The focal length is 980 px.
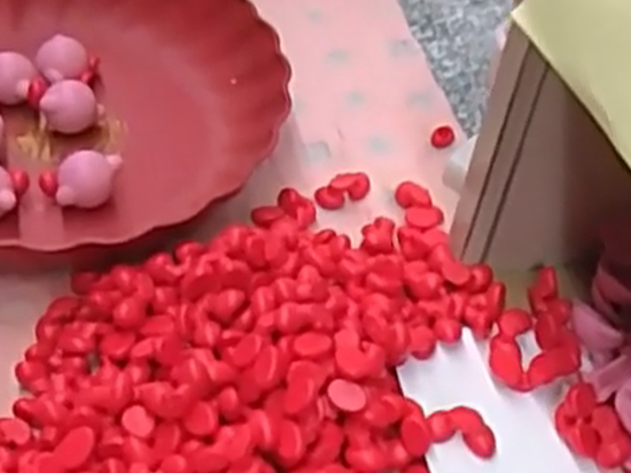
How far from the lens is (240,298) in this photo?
44.4cm

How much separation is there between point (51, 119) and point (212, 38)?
0.11m

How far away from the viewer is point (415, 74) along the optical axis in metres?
0.62

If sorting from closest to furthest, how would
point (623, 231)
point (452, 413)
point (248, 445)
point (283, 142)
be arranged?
point (248, 445)
point (452, 413)
point (623, 231)
point (283, 142)

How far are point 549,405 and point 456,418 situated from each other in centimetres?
5.0

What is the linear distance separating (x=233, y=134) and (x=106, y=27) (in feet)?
0.41

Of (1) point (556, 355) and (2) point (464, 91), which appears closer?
(1) point (556, 355)

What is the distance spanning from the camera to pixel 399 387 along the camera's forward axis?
440 millimetres

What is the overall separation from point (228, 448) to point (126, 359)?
7.4 centimetres

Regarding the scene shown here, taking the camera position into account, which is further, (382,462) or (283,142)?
(283,142)

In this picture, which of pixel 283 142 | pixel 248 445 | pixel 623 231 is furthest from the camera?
pixel 283 142

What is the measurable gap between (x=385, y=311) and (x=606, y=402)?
10.5cm

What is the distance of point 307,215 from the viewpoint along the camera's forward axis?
524mm

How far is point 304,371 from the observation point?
41.0 cm

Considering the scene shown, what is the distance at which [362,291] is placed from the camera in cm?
45.9

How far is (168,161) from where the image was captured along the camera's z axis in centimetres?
57.6

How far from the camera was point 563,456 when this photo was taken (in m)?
0.44

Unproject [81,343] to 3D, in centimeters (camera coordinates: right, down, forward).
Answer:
(-10.7, 4.9, 45.0)

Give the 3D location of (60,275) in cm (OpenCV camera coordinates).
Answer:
(-12.7, 1.9, 49.1)

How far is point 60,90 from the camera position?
0.54 m

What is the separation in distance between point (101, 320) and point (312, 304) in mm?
101

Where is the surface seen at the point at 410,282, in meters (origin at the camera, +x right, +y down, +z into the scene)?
(0.046, 0.022, 0.474)
